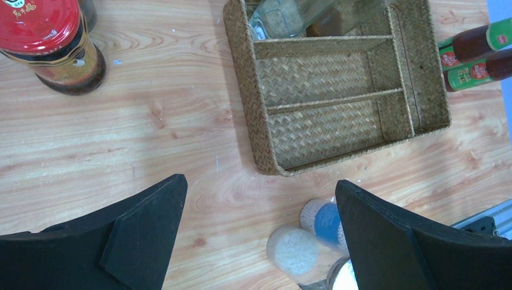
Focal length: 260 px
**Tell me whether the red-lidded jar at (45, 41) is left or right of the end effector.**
Left.

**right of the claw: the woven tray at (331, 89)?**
yes

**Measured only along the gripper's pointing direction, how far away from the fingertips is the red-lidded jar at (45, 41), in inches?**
Estimated 3.4 inches.

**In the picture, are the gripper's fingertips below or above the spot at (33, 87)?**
In the picture, the gripper's fingertips are below the spot at (33, 87).

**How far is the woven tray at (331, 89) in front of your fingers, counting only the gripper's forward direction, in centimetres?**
27.1 centimetres.

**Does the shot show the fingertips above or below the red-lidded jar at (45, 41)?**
In the shot, the fingertips are below the red-lidded jar at (45, 41).

